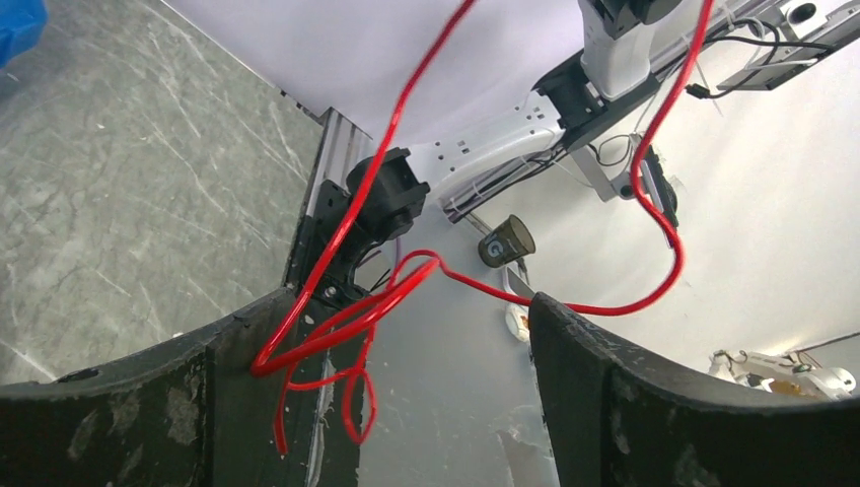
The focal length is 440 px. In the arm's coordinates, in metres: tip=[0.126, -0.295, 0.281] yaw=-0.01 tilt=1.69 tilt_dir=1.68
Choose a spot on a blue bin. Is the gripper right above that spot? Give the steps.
Blue bin: pixel (27, 25)
Going straight down, the gripper lands: below the picture
Gap right in the picture ≈ -0.230 m
Gap up in the picture ≈ 0.267 m
Picture right, in the arm's axes = (cos(yaw), sin(yaw)) = (cos(-0.01), sin(-0.01)) = (1.000, -0.010)
Picture up, in the arm's axes = (-sin(yaw), cos(yaw)) = (0.010, 1.000)
Move = gap right × picture right + gap up × picture up = -0.230 × (1.000, -0.010) + 0.267 × (0.010, 1.000) = (-0.227, 0.269) m
Goal = tip + move = (0.126, -0.295) + (-0.227, 0.269) = (-0.101, -0.026) m
Distance to move = √((-0.227)² + 0.269²) = 0.352 m
Lined up (within 0.02 m)? 0.352 ≥ 0.02, so no
